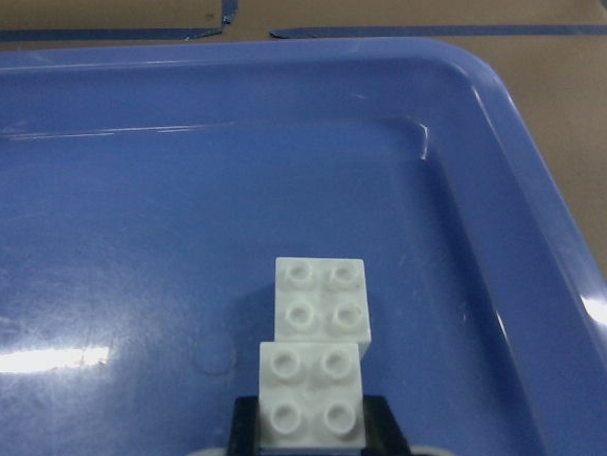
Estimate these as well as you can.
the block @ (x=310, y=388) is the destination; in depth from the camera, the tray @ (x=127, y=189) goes closer
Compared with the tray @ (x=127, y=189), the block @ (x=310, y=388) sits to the right in the photo.
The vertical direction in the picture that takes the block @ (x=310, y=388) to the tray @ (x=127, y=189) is up.
